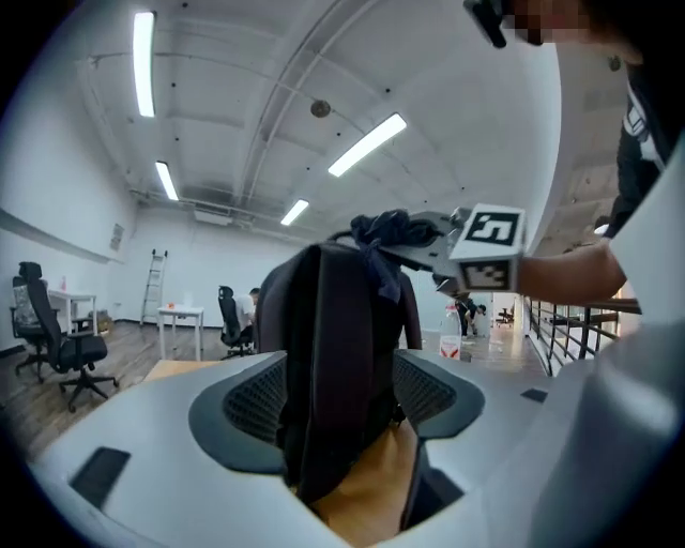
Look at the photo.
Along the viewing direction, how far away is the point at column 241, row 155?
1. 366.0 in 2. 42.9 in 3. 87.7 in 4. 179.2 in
3. 87.7 in
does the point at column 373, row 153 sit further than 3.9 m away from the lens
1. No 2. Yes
1. No
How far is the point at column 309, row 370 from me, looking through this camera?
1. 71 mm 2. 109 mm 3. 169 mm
3. 169 mm
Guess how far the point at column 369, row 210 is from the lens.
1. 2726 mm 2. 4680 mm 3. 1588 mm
2. 4680 mm
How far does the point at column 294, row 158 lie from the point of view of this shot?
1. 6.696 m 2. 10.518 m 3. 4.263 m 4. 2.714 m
4. 2.714 m
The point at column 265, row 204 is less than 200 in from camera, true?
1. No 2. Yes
2. Yes
